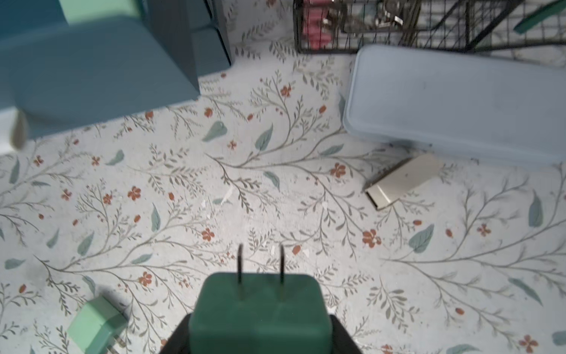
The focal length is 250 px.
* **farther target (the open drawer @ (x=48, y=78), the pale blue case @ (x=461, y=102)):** The pale blue case
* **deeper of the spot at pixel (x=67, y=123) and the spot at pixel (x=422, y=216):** The spot at pixel (x=422, y=216)
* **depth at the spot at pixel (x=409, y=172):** 24.6 cm
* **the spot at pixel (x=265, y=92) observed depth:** 30.6 cm
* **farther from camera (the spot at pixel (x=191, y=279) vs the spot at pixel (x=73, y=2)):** The spot at pixel (x=191, y=279)
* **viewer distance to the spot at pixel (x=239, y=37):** 31.9 cm
